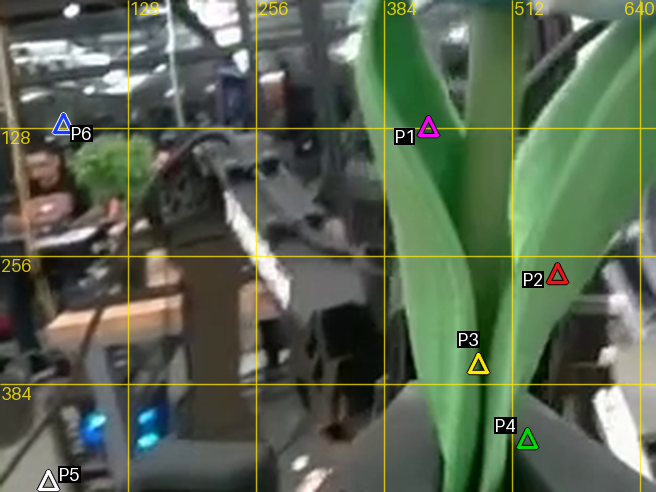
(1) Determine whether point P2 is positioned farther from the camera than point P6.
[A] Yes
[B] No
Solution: B
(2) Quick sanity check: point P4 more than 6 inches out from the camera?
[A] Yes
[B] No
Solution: B
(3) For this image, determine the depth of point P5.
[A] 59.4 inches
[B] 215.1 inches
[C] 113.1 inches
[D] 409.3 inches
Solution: C
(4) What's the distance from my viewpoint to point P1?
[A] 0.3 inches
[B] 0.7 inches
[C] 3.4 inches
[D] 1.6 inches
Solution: C
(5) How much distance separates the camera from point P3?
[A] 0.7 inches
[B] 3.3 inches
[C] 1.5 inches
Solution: B
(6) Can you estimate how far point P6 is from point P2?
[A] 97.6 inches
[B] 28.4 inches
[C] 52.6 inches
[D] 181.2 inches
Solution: D
